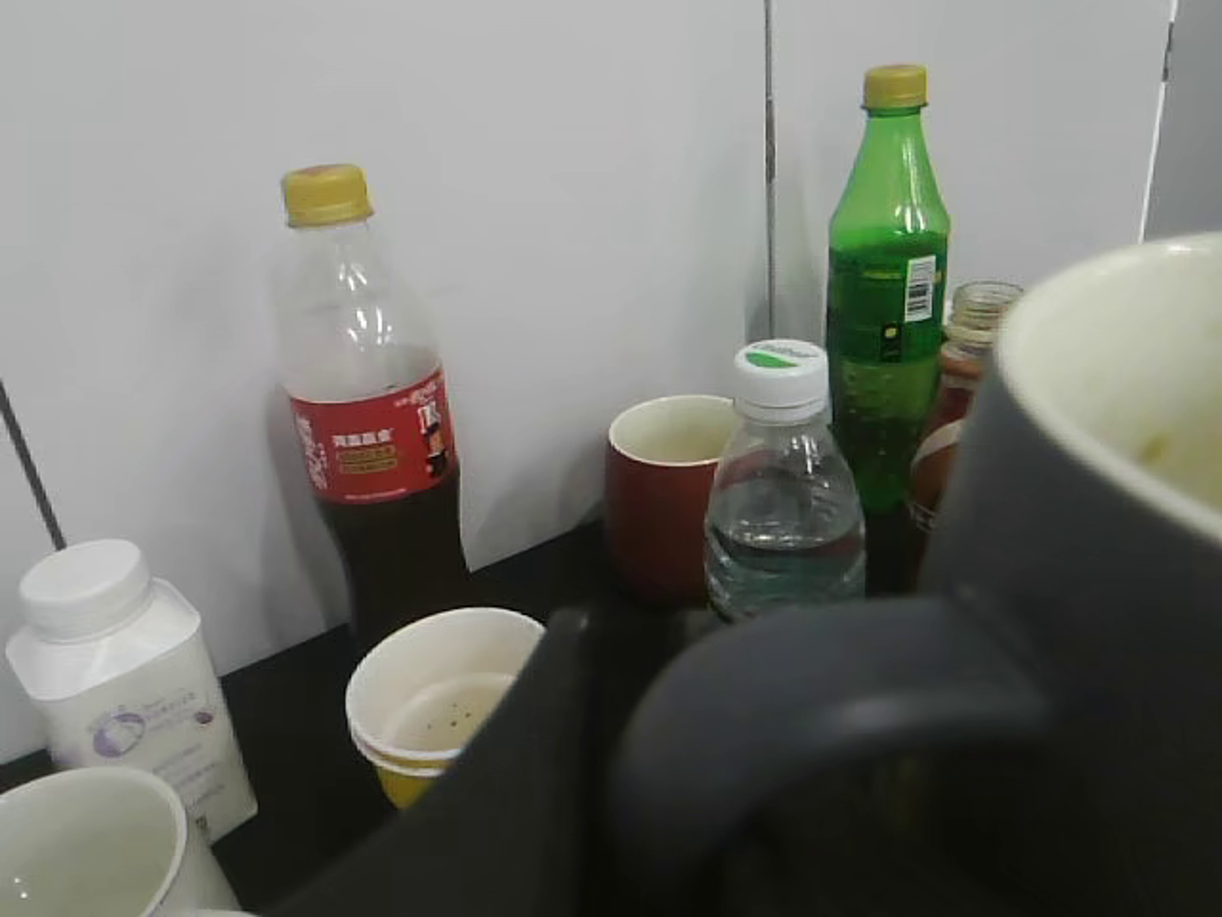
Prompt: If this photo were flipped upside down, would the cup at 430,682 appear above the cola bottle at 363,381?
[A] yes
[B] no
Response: [A] yes

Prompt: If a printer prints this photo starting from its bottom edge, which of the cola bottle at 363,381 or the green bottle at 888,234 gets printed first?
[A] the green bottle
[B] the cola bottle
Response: [B] the cola bottle

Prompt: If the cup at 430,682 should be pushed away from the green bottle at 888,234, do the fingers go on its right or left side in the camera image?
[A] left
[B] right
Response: [B] right

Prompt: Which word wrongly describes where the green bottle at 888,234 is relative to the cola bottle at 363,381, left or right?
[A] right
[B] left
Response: [B] left

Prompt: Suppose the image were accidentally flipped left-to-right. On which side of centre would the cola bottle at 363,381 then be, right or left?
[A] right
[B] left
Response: [A] right

